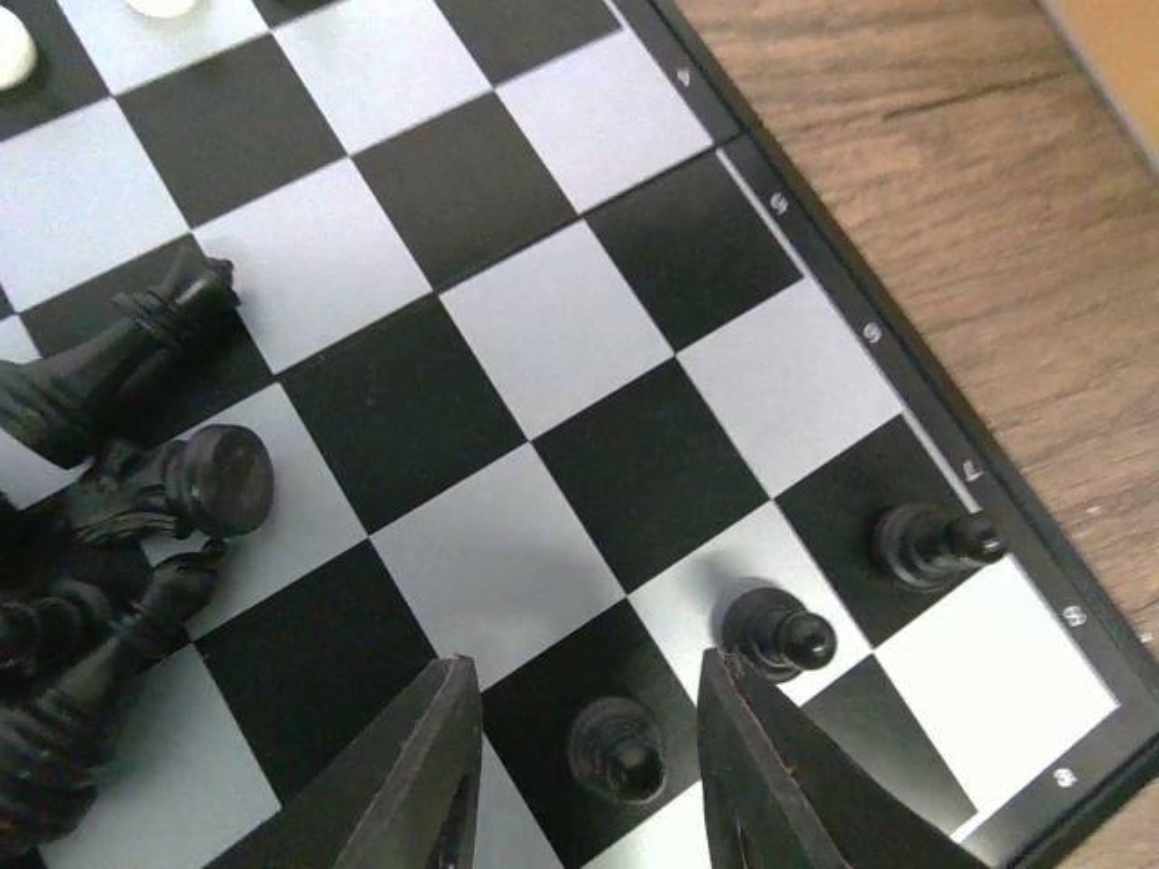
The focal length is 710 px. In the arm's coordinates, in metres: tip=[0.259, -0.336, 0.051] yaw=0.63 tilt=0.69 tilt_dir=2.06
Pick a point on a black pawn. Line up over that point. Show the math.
Black pawn: at (616, 752)
Going straight down, the gripper lands at: (575, 684)
Error right in the picture ≈ 0.003 m
Error up in the picture ≈ -0.007 m
Picture right, in the arm's axes = (cos(yaw), sin(yaw)) = (cos(0.63), sin(0.63)) = (0.808, 0.589)
Picture up, in the arm's axes = (-sin(yaw), cos(yaw)) = (-0.589, 0.808)
Move = error right × picture right + error up × picture up = 0.003 × (0.808, 0.589) + (-0.007) × (-0.589, 0.808) = (0.007, -0.004) m
New position = tip + move = (0.259, -0.336) + (0.007, -0.004) = (0.266, -0.340) m
Length of the move = √(0.007² + (-0.004)²) = 0.008 m
Lined up before moving (within 0.02 m)? 0.008 < 0.02, so yes
